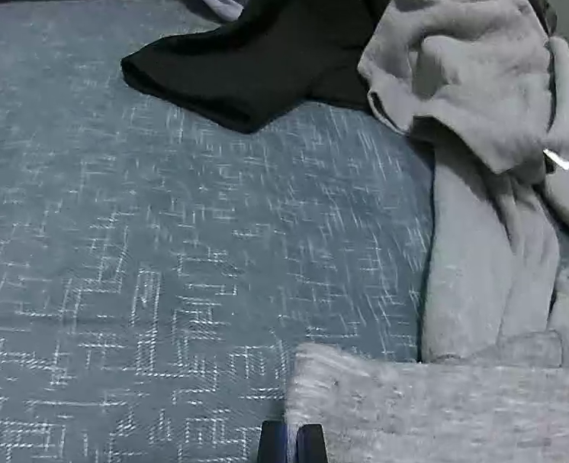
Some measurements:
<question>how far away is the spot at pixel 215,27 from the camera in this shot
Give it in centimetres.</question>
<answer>42.2 cm</answer>
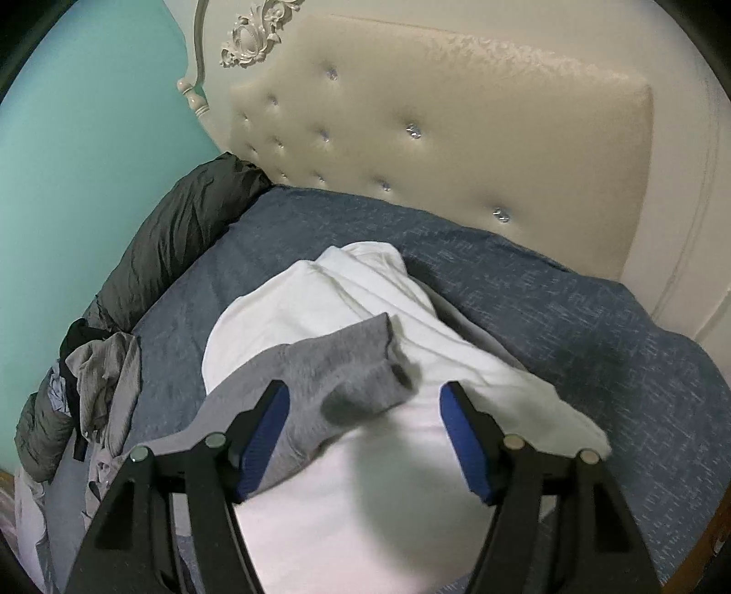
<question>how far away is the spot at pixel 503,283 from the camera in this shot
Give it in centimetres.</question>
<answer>26.4 cm</answer>
